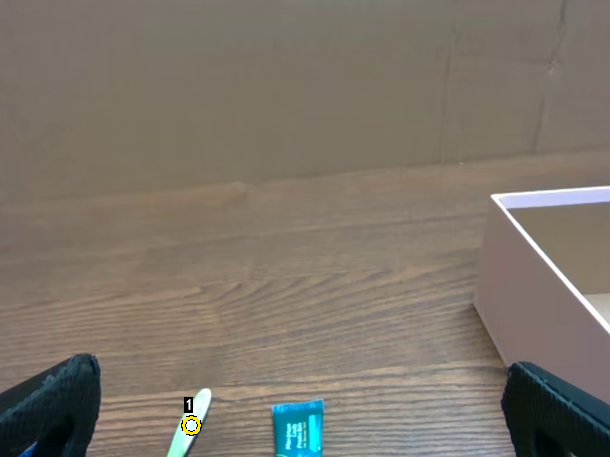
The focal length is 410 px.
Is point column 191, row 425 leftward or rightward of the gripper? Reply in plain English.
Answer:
I'd say left.
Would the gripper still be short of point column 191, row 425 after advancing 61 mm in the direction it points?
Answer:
yep
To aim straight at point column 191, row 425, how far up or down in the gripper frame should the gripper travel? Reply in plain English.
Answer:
Go 157 mm down.
